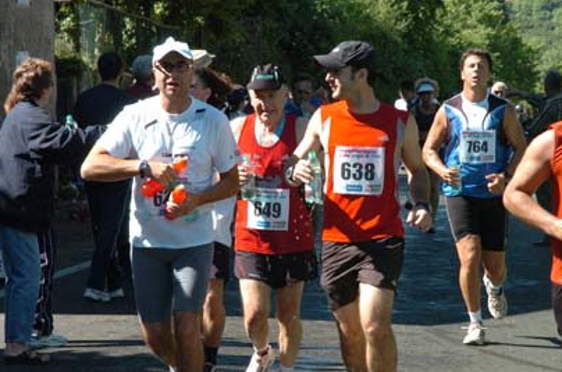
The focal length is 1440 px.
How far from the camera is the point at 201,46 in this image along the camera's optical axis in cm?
3319

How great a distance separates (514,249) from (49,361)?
8785 millimetres

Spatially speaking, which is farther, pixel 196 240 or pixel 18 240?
pixel 18 240

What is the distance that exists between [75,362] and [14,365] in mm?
391

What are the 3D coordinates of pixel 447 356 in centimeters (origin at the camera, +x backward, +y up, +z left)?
(-980, -117, -114)

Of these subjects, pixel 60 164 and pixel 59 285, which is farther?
pixel 59 285

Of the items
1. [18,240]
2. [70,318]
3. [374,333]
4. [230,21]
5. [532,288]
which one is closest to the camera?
[374,333]

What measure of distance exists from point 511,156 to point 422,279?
3.81 meters

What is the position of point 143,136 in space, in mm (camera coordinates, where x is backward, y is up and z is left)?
(-7046, 241, 670)

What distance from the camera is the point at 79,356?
9.64 metres

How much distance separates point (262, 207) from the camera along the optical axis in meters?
8.08

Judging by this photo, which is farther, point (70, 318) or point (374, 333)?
point (70, 318)

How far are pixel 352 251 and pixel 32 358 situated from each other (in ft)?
10.2

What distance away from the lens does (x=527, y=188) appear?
232 inches

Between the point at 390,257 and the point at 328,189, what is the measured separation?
470 mm

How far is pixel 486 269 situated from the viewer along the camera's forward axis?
34.9 ft

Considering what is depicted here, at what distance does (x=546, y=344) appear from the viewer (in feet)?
33.9

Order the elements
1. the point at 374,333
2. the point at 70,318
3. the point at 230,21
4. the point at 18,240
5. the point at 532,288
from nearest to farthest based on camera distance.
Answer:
1. the point at 374,333
2. the point at 18,240
3. the point at 70,318
4. the point at 532,288
5. the point at 230,21

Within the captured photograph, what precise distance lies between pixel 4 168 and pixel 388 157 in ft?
10.8

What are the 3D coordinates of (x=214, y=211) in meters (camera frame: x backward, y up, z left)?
(-8.63, -0.15, 0.40)

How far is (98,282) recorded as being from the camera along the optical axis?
12070 millimetres

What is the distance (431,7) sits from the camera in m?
69.5

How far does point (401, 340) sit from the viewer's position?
10.4 meters
